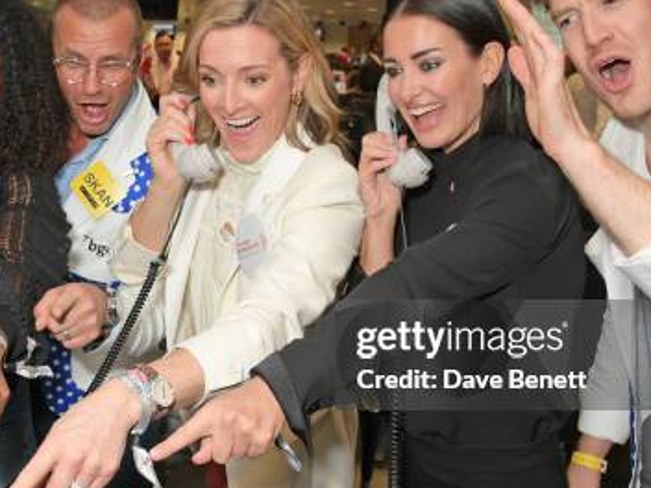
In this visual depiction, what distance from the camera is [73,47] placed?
2.09 meters

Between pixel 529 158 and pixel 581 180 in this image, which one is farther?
pixel 529 158

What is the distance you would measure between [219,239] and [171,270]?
0.41 ft

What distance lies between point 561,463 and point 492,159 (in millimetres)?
539

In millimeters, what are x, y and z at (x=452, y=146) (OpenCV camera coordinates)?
(228, -176, 1784)

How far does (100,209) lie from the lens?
2.05 m

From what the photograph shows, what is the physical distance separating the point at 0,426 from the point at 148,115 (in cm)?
77

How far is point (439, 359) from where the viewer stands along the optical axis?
63.4 inches

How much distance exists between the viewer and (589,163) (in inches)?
45.5

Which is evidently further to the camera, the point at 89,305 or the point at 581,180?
the point at 89,305

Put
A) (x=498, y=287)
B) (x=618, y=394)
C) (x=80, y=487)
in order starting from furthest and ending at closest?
(x=618, y=394) > (x=498, y=287) > (x=80, y=487)

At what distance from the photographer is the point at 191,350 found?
1293 millimetres

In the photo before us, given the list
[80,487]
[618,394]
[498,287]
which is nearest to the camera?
[80,487]

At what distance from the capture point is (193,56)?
5.82 ft

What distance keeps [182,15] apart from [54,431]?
1156 inches

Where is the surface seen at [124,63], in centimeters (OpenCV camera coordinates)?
(-45, -40, 212)

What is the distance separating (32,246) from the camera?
1.78 meters

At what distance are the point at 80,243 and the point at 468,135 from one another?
854 mm

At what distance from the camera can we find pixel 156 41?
7.09 meters

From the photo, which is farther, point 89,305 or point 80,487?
point 89,305

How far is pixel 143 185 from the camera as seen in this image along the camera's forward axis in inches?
81.1

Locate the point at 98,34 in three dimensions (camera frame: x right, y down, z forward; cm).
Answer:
(-50, -46, 209)

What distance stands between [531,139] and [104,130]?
0.94m
